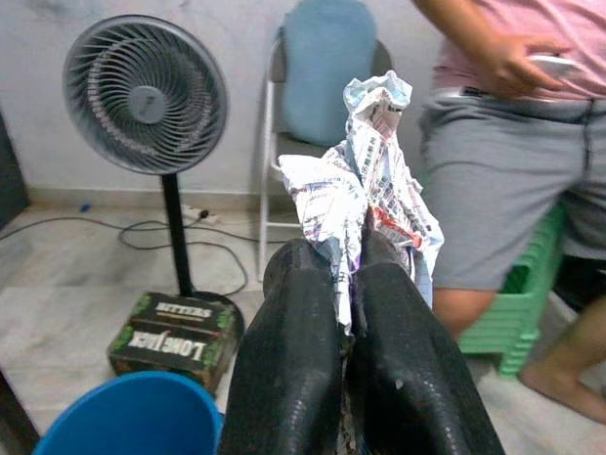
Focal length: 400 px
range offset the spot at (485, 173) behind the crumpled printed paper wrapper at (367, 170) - 550 mm
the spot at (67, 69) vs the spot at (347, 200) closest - The spot at (347, 200)
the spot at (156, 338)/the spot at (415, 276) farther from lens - The spot at (156, 338)
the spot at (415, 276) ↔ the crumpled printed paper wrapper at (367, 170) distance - 32 mm
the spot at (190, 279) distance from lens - 994 mm
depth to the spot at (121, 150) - 691 mm
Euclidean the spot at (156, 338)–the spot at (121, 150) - 431 mm
